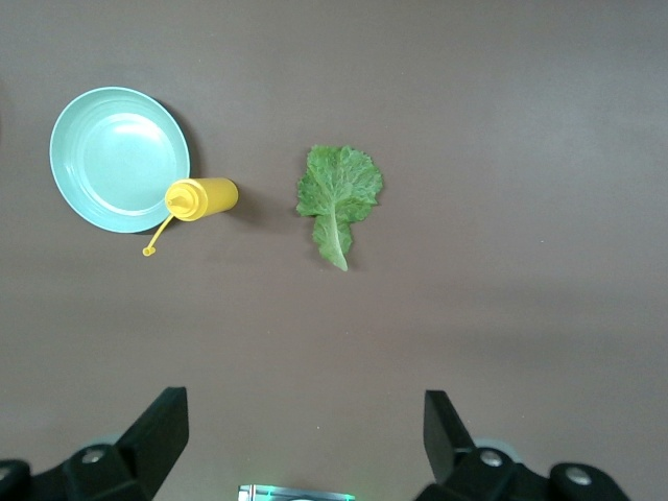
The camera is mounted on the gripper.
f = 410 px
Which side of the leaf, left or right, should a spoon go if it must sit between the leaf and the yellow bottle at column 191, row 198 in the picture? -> left
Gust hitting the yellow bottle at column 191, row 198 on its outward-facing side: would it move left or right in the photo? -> right
